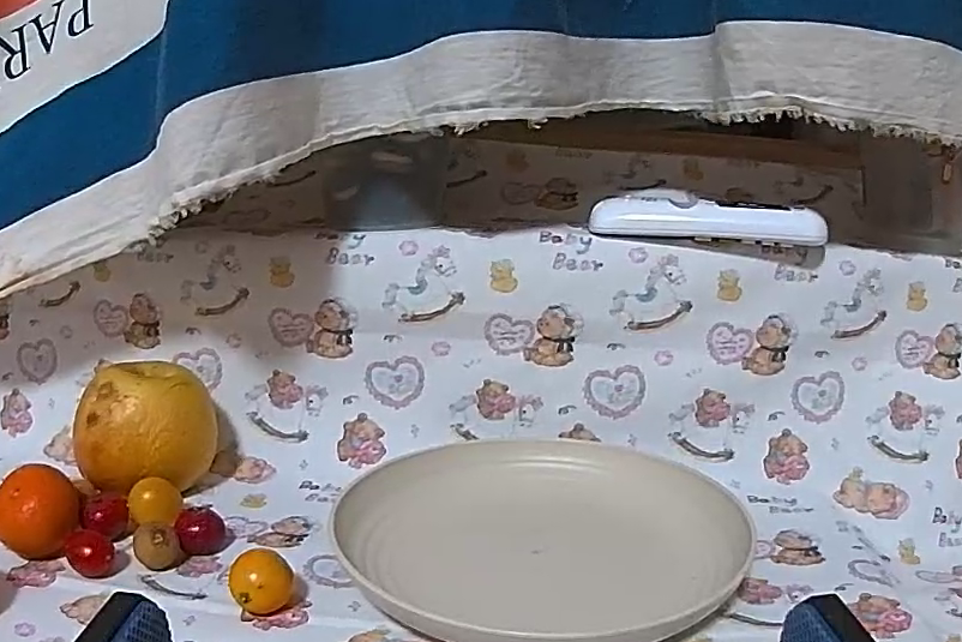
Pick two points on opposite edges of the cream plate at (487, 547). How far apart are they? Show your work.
Actual span: about 18.4 cm
Edges: (336, 550), (752, 550)
Apparent span = 752 - 336 = 416 px
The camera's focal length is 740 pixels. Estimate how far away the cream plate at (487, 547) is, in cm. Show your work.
Distance from the camera = focal length * actual span / apparent span = 740 * 18.4 / 416 = 32.7 cm
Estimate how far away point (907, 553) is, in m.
0.38
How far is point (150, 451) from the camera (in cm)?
37.2
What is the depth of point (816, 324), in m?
0.41
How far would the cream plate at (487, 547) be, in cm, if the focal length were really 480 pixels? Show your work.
Distance from the camera = focal length * actual span / apparent span = 480 * 18.4 / 416 = 21.2 cm
